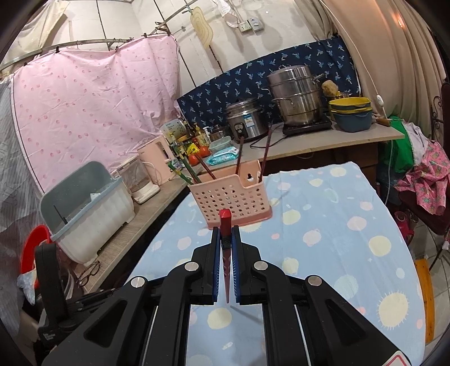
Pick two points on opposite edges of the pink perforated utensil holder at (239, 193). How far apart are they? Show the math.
Actual span ~ 18.0 cm
Edges: (198, 206), (265, 188)
Apparent span = sqrt((265 - 198)**2 + (206 - 188)**2) = 69 px
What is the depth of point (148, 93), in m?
1.094
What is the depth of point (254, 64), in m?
0.997
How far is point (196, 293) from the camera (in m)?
0.063
